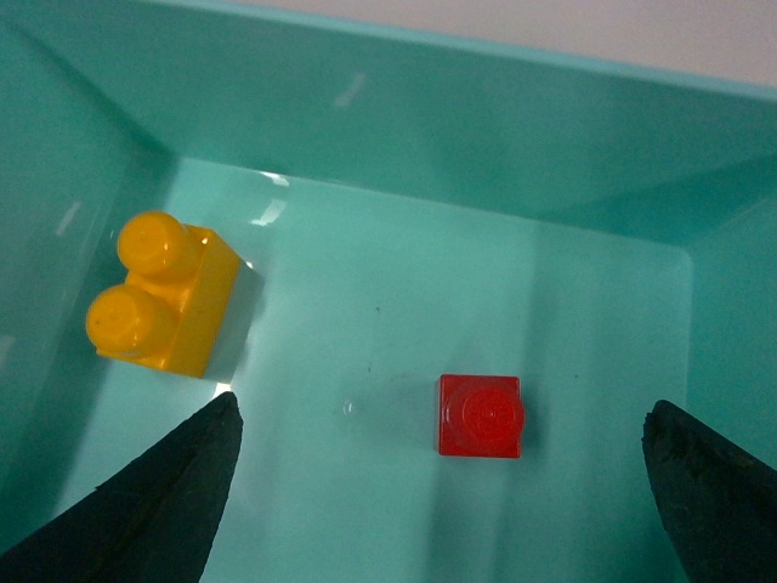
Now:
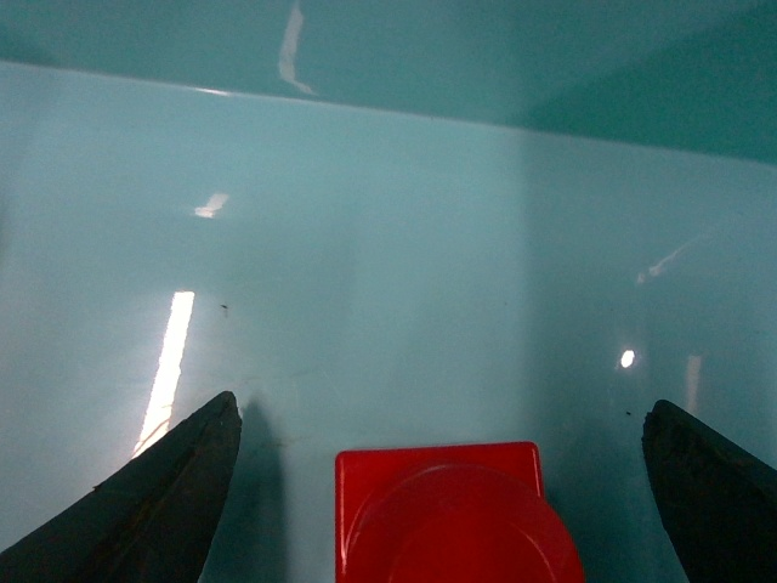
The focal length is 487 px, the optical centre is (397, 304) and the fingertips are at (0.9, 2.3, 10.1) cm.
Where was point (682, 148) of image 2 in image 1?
[627, 236]
